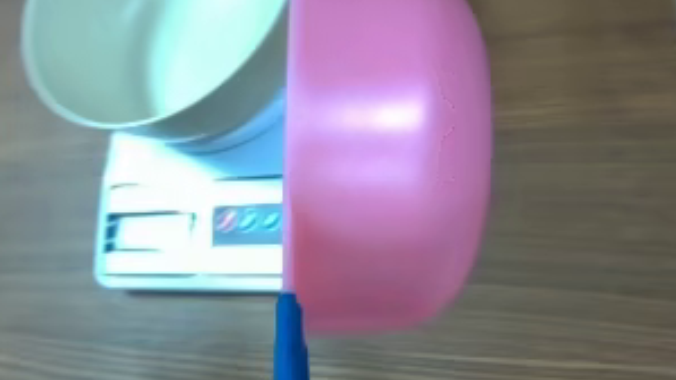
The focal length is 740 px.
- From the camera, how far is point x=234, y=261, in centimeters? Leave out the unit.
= 40.2
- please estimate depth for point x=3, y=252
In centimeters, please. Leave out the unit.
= 49.1
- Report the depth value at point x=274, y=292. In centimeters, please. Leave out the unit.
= 40.6
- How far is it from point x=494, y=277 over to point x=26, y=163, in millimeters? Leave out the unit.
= 334
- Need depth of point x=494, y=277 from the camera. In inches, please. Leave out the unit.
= 14.5
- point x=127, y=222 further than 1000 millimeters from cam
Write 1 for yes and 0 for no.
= 0
